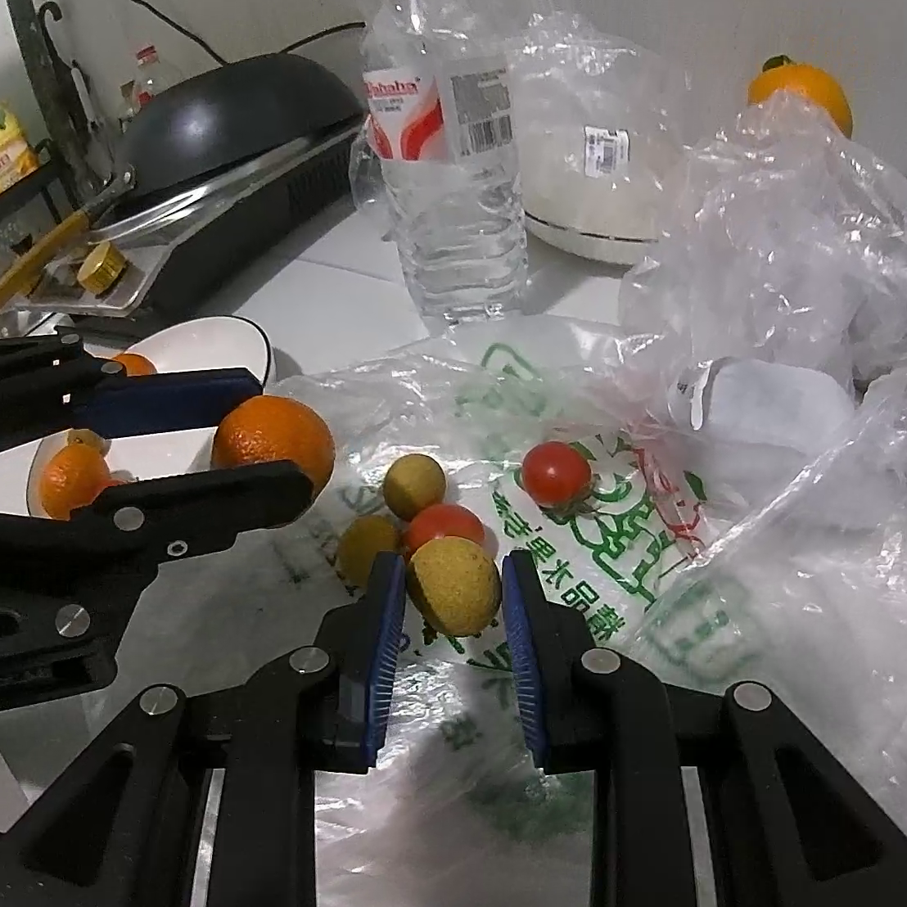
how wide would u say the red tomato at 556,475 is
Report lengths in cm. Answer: To fit around the red tomato at 556,475, the fingers should spread 2.6 centimeters.
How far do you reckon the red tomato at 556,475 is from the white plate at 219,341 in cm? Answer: The red tomato at 556,475 and the white plate at 219,341 sit about 22.8 centimeters from each other.
